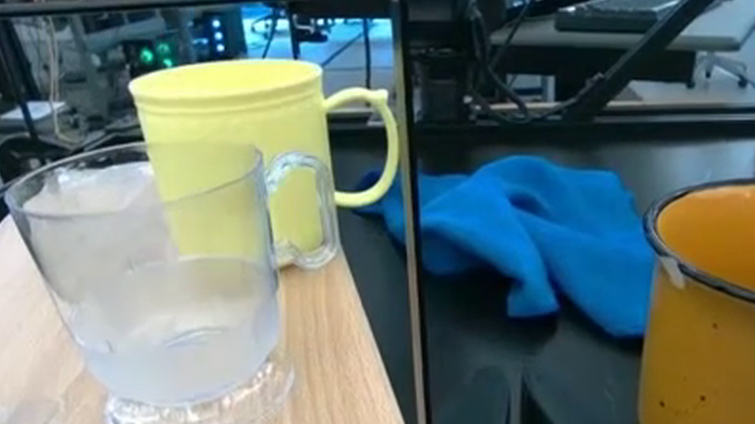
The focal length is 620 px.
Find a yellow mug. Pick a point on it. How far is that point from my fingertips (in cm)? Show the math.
Where the fingertips would meet: pixel (514, 398), depth ≈ 11.0 cm
Yellow mug: pixel (248, 103), depth ≈ 27.7 cm
Forward = object depth − fingertip depth = 27.7 − 11.0 = 16.7 cm
Right of the fingertips ≈ -10.5 cm
Down from the fingertips ≈ -10.4 cm
Straight-line distance = √(forward² + right² + down²) = √(16.7² + (-10.5)² + (-10.4)²) = 22.3 cm
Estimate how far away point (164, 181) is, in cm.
22.0
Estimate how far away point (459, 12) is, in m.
0.610
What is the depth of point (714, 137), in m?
0.643
